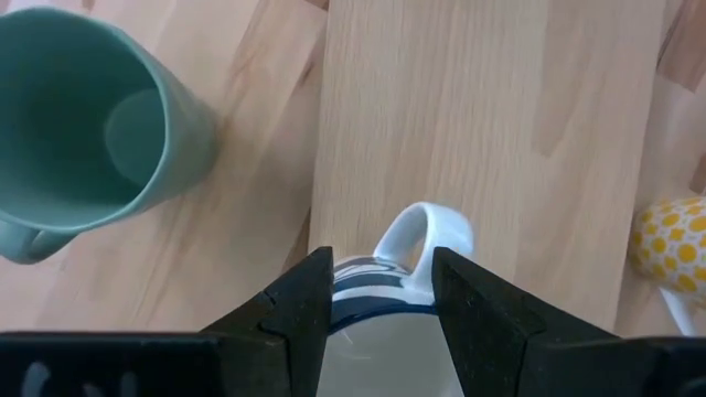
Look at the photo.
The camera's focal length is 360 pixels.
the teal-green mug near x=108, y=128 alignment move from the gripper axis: left: 16.6cm, up: 2.3cm
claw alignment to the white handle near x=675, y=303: right: 21.0cm, down: 9.4cm
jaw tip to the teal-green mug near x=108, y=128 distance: 21.0cm
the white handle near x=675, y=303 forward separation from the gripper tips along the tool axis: 10.9cm
